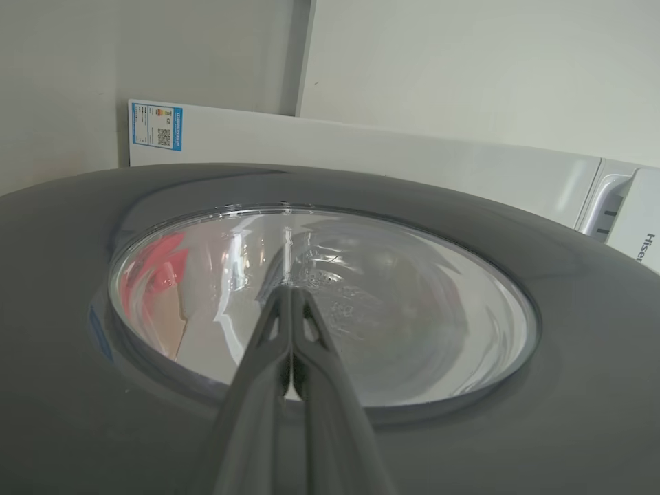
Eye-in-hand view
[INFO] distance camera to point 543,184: 16.8 inches
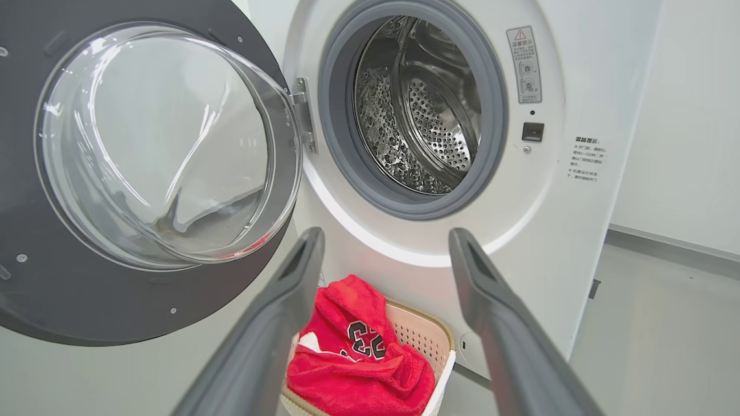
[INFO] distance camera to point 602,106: 12.5 inches
